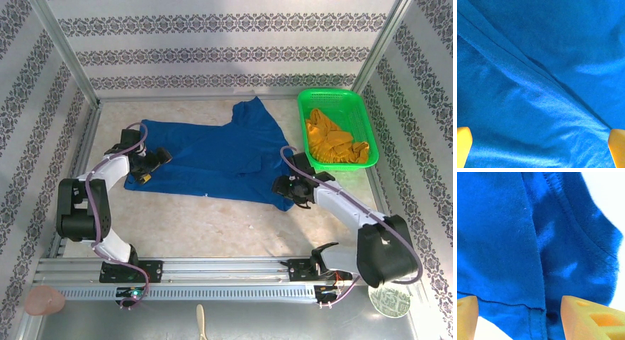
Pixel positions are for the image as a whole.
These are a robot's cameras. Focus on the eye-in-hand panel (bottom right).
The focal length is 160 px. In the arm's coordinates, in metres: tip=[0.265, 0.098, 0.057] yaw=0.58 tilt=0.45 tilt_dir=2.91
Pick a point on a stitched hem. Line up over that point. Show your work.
Stitched hem: pixel (536, 323)
Where the gripper would land: (531, 286)
Gap right in the picture ≈ 0.005 m
Gap up in the picture ≈ -0.029 m
Picture right, in the arm's axes = (cos(yaw), sin(yaw)) = (cos(0.58), sin(0.58)) = (0.836, 0.548)
Picture up, in the arm's axes = (-sin(yaw), cos(yaw)) = (-0.548, 0.836)
Move = gap right × picture right + gap up × picture up = 0.005 × (0.836, 0.548) + (-0.029) × (-0.548, 0.836) = (0.020, -0.022) m
Target = tip + move = (0.265, 0.098) + (0.020, -0.022) = (0.285, 0.076) m
Length of the move = √(0.020² + (-0.022)²) = 0.030 m
Lined up to begin with (within 0.02 m)? 0.030 ≥ 0.02, so no
